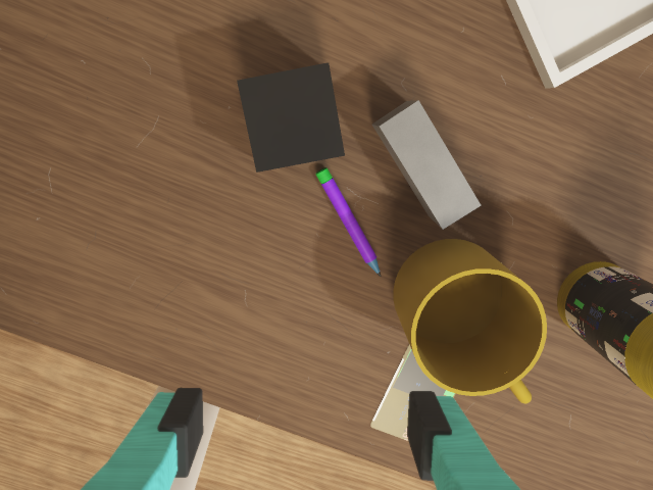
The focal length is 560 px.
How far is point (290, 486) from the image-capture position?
117.7cm

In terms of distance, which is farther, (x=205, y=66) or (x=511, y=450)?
(x=511, y=450)

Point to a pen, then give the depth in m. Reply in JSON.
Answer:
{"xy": [348, 218], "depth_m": 0.420}

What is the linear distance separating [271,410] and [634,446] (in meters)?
0.31

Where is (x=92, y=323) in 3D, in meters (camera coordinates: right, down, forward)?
(-0.186, 0.062, 0.445)

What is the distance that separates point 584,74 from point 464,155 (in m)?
0.10

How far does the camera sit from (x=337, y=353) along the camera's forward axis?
0.46m

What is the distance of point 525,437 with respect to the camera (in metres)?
0.48

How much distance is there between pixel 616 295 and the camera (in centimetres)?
38.3

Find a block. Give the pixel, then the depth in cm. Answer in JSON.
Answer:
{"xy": [291, 117], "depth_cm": 35.4}

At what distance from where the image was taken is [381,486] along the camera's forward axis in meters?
1.18

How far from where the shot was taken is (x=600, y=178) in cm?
42.7

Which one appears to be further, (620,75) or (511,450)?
(511,450)

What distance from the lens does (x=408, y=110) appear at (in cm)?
36.5

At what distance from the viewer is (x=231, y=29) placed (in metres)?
0.40

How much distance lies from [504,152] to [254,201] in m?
0.19

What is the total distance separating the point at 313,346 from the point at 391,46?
23.7 centimetres

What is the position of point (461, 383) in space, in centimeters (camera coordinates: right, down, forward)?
(9.2, 9.4, 38.5)

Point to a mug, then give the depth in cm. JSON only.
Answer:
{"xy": [469, 319], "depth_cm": 44.7}
